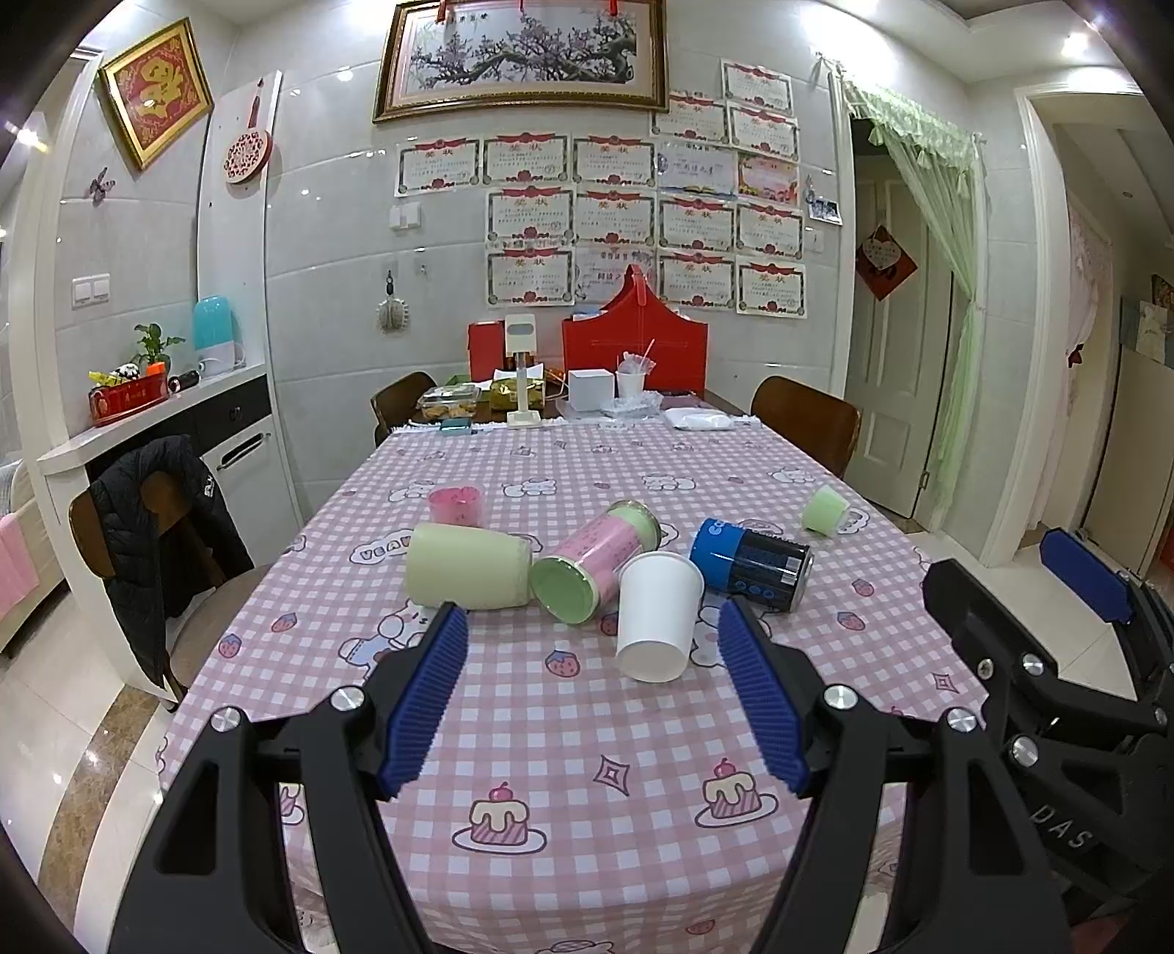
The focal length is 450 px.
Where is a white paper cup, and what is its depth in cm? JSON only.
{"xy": [662, 588], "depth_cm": 34.1}
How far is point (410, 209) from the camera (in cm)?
115.9
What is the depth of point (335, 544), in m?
0.498
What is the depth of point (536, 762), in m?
0.258
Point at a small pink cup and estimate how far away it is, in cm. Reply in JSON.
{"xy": [450, 505], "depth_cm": 45.7}
